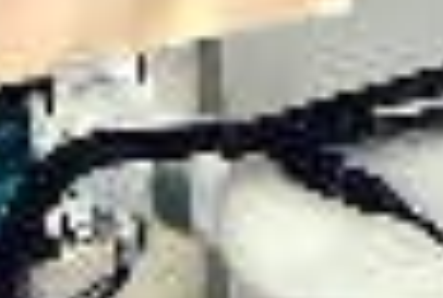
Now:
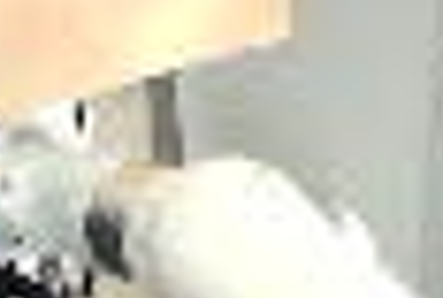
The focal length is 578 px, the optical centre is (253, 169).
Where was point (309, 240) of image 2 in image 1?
moved
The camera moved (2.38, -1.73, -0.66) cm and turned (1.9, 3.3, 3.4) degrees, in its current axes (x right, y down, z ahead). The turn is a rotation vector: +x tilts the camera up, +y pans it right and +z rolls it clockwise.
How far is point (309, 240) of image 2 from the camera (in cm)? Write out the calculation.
Same point in image 1: it moved, so can't triangulate
Depth by eye ≈ 26.4 cm
